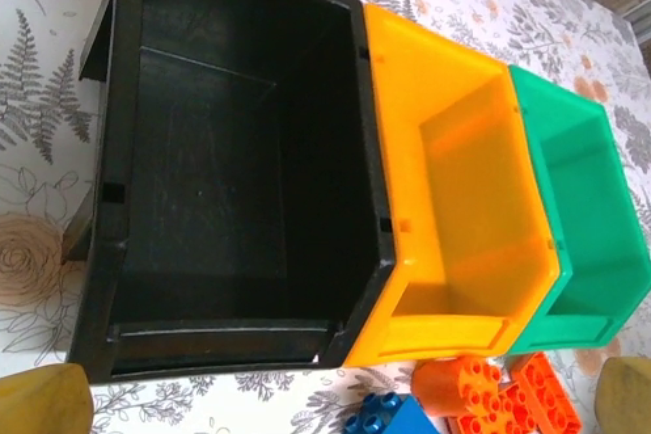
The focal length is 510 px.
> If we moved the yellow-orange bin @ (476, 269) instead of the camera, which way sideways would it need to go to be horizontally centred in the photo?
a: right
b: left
b
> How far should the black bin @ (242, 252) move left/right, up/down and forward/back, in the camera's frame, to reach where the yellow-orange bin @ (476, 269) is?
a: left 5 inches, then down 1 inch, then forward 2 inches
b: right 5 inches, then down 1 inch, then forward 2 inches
b
